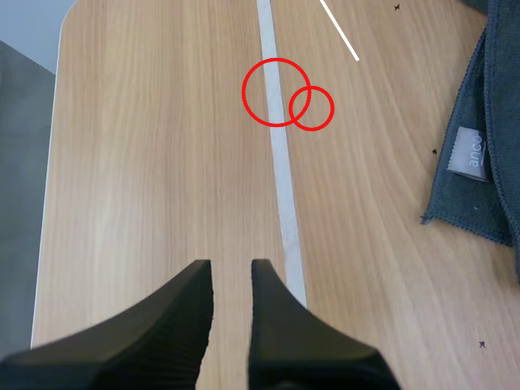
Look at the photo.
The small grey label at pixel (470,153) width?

0.8 inches.

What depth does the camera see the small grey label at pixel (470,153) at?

7.8 inches.

